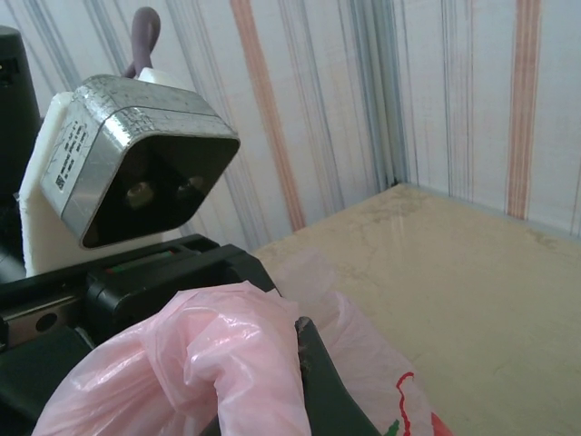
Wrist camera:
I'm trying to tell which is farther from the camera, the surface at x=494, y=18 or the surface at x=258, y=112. surface at x=258, y=112
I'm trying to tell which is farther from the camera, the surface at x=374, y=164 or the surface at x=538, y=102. surface at x=374, y=164
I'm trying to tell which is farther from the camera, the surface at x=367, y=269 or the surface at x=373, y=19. surface at x=373, y=19
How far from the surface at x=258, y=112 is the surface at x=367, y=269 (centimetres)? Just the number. 35.9
